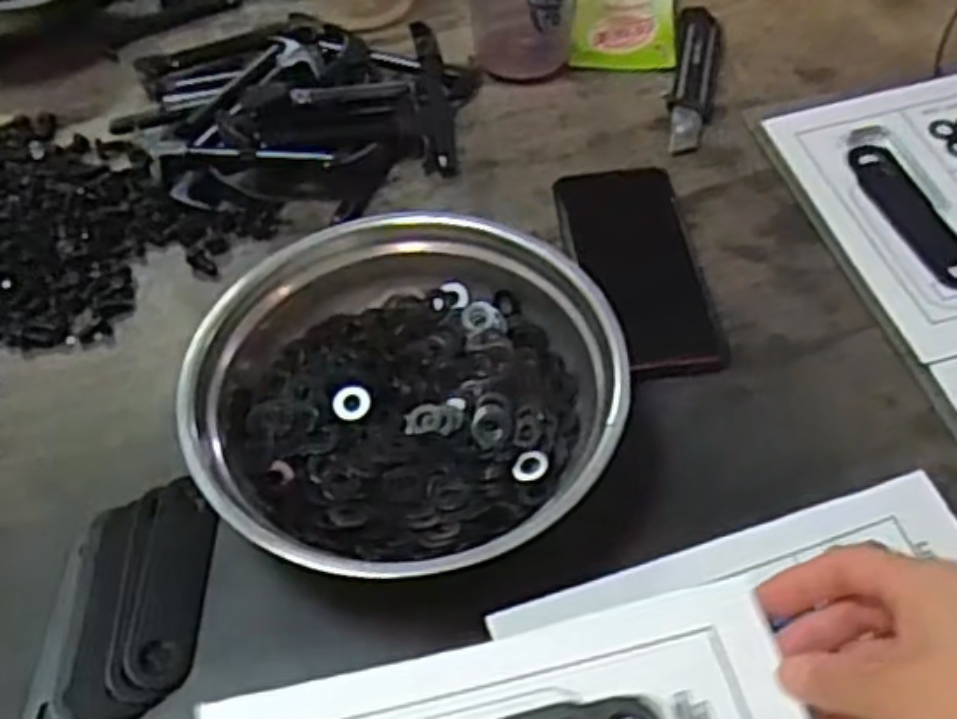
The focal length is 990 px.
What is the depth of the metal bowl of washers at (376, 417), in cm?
51.7
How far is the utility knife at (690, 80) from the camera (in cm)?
72.5
